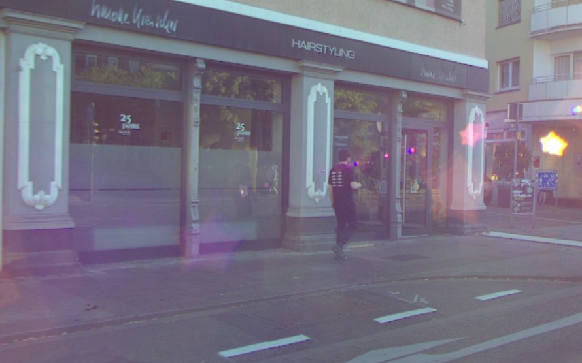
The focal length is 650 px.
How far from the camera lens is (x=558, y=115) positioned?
87.5 ft

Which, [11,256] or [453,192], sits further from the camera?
[453,192]

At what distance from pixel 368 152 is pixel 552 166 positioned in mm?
14565

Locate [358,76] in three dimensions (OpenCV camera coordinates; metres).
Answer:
(1.27, -1.93, 12.30)

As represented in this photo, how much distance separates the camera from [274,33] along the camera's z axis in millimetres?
10761

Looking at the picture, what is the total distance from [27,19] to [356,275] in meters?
5.34

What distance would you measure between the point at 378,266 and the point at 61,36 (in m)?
5.50

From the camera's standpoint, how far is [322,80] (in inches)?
458

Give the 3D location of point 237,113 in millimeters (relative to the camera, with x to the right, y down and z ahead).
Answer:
(-1103, -1324, 13170)

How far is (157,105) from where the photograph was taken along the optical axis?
1571 cm

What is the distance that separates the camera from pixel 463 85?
14.6 meters

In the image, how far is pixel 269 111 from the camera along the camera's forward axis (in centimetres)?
1182

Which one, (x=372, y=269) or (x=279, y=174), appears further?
(x=279, y=174)

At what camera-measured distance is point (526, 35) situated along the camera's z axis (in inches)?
1183

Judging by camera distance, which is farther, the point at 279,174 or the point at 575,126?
the point at 575,126

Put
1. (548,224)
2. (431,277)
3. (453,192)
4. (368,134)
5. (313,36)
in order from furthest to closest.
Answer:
(368,134)
(548,224)
(453,192)
(313,36)
(431,277)

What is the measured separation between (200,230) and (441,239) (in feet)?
18.3

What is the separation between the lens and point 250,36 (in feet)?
34.3

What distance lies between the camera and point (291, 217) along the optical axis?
11556 millimetres

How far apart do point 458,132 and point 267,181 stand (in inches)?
222

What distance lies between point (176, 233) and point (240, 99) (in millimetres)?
2402

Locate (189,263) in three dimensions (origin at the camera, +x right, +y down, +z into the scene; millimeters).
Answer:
(-1473, 1145, 9422)

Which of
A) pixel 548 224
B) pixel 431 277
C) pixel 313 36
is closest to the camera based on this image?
pixel 431 277
